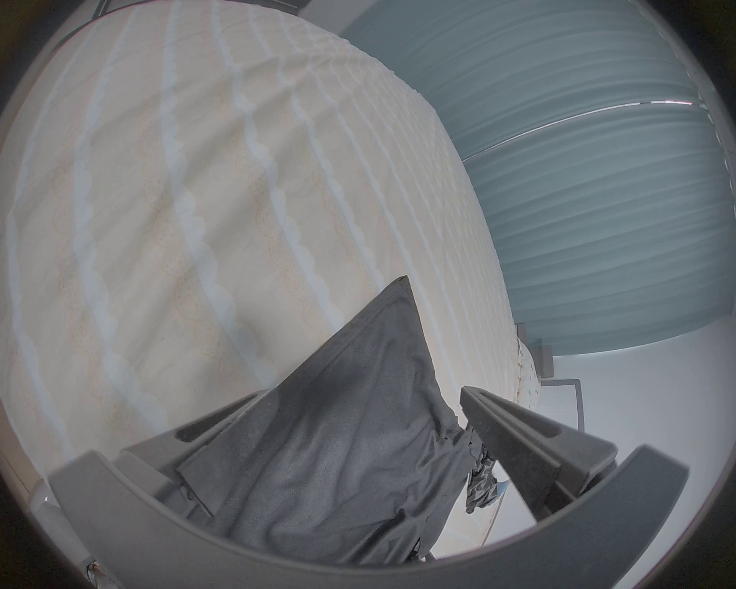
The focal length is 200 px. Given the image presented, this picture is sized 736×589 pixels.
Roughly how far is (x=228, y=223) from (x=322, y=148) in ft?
0.490

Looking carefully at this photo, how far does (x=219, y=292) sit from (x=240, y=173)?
0.321 feet

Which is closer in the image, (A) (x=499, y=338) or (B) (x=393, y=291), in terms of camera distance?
(B) (x=393, y=291)

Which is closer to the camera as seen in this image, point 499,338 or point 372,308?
point 372,308

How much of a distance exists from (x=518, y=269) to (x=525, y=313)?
1.320 ft

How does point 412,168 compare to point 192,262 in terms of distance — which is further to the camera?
point 412,168

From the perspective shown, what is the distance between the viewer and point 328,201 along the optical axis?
19.3 centimetres

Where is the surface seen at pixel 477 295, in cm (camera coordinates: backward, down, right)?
(-51.8, 0.3, 31.1)

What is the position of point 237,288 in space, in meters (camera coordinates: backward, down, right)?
(-0.123, -0.004, -0.090)

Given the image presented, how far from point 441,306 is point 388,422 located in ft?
0.694

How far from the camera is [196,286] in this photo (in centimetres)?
10.2

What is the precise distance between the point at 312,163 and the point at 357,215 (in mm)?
77

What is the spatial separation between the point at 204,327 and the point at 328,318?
0.098 m

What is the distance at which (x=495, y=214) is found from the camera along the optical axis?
1167 mm

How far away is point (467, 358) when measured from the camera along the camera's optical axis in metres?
0.394

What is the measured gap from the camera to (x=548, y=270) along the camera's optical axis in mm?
1091

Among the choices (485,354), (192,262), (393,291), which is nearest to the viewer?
(192,262)

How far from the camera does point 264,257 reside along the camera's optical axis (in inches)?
5.51

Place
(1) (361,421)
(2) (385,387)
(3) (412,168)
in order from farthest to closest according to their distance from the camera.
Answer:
(3) (412,168) → (2) (385,387) → (1) (361,421)

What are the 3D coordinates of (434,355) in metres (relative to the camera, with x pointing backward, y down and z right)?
(-0.293, 0.095, 0.104)

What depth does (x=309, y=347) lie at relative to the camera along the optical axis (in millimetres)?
155

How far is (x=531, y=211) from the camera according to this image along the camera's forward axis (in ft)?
3.303

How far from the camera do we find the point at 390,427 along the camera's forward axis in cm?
19.8
